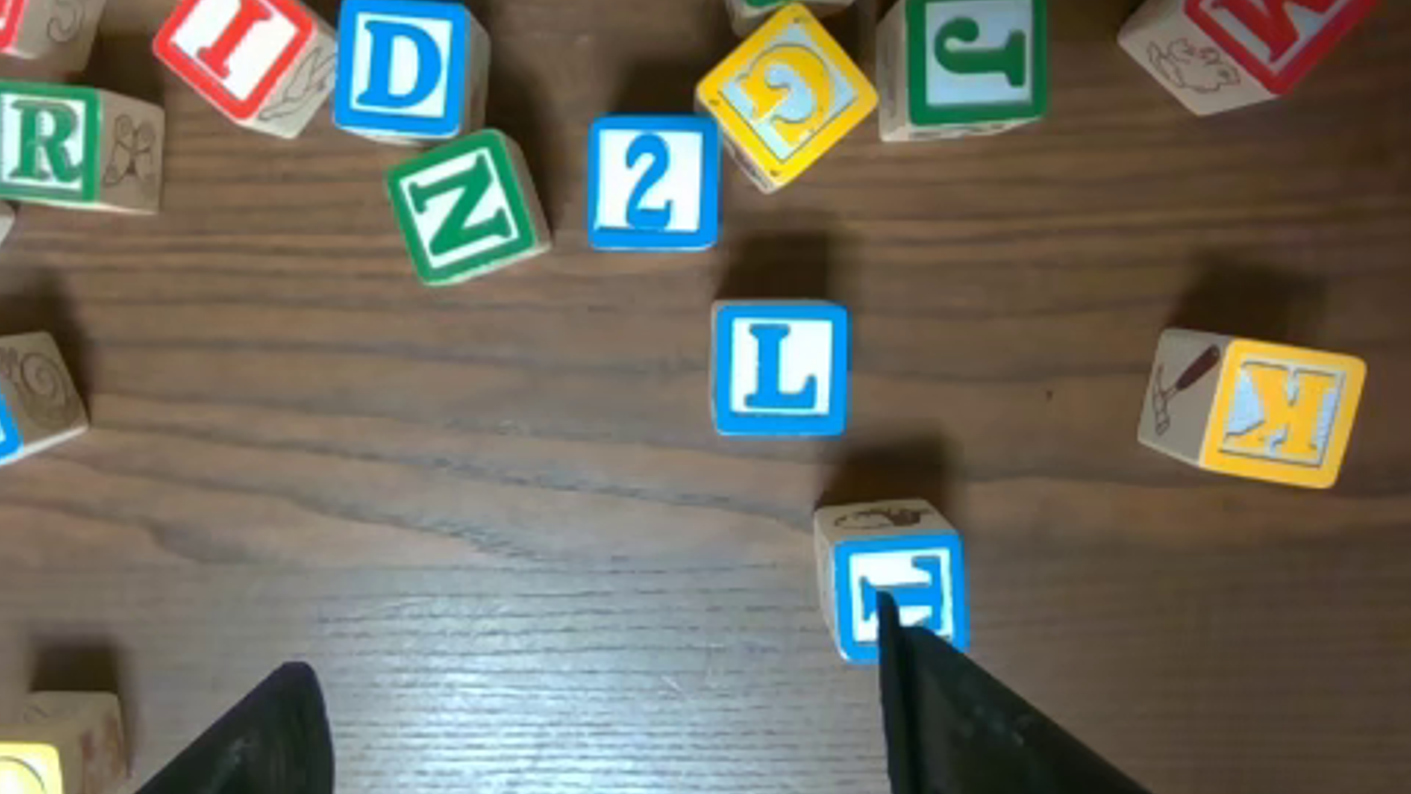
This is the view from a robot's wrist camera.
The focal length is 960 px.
width across the yellow block at column 1283, row 416:
29 millimetres
the blue block at column 656, row 177 est. width:
30 millimetres
depth at the yellow block at column 1283, row 416:
211 millimetres
the cube at column 780, row 339 width (real):
31 millimetres
